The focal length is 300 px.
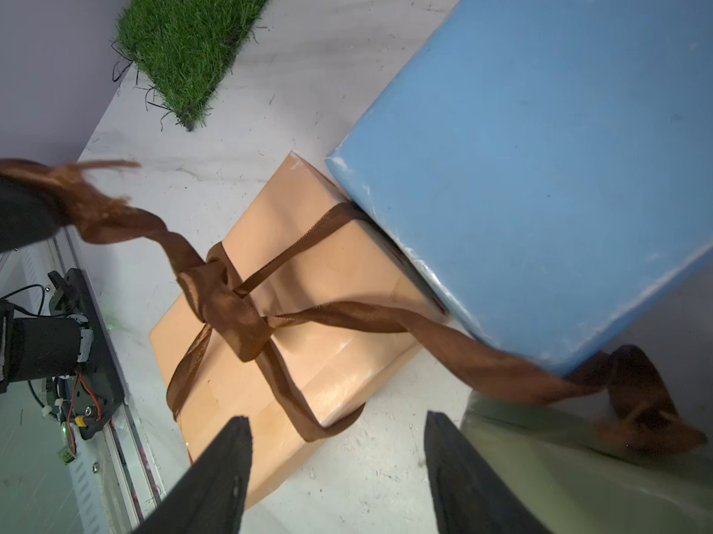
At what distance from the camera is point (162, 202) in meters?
0.326

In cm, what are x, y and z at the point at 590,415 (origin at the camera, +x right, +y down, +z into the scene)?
(11.7, 6.9, 16.2)

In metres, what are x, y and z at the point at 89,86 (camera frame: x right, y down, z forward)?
(-0.410, -0.258, 0.423)

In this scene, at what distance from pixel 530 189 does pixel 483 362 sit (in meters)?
0.062

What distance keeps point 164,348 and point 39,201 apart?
142 mm

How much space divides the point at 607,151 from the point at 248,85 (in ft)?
1.003

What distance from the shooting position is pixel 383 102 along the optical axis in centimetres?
14.4

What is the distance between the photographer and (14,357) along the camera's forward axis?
0.270 metres

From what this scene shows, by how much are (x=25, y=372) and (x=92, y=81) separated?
0.396 meters

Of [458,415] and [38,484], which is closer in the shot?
[458,415]

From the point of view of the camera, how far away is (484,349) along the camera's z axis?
11.5 cm

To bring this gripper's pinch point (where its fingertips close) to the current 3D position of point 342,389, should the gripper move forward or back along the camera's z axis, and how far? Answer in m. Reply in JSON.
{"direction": "forward", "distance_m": 0.050}

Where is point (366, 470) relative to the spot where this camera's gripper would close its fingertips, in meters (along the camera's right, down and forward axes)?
(0.013, 0.076, 0.105)

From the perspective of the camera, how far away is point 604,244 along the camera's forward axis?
0.105m

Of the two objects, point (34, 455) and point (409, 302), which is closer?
point (409, 302)

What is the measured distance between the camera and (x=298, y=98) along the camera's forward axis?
10.57 inches

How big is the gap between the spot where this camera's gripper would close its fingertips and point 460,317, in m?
0.060

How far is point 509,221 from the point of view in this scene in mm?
116

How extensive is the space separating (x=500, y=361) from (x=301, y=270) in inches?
4.00

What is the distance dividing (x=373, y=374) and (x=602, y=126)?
12.4cm

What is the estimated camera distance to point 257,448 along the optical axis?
0.160 metres

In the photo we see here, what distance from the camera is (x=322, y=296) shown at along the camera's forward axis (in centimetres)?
15.7

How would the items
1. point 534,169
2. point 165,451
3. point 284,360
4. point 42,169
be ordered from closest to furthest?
point 42,169 → point 534,169 → point 284,360 → point 165,451

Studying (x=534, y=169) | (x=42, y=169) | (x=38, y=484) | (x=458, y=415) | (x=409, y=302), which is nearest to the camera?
(x=42, y=169)

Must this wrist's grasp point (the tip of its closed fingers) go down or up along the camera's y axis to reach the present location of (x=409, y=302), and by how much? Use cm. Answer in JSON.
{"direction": "up", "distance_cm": 3.4}

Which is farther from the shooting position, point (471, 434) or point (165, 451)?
point (165, 451)

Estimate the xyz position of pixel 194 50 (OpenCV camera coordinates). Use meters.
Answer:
(-0.183, -0.227, 0.319)
